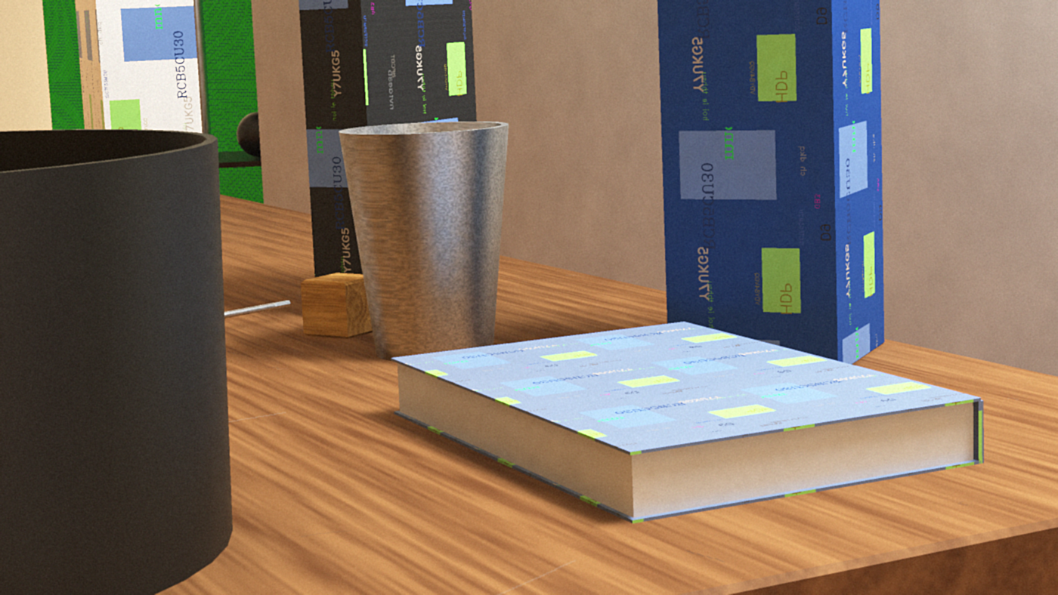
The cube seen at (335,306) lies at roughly 89.7cm from the camera.
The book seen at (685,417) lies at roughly 60.4cm from the camera.
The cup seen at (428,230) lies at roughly 81.6cm from the camera.
